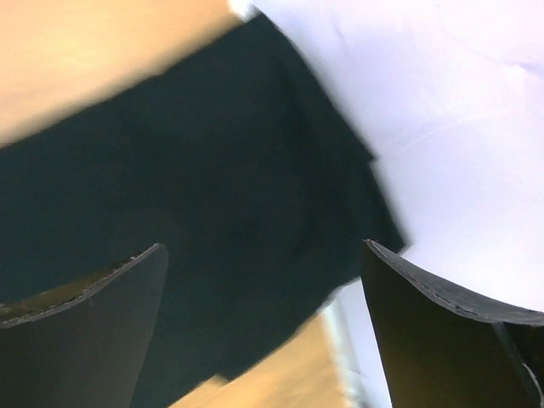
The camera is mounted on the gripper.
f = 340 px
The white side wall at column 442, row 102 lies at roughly 0.201 m from the camera.
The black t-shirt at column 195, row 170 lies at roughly 0.272 m from the camera.
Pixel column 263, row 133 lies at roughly 0.289 m from the camera.
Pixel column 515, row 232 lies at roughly 0.193 m from the camera.
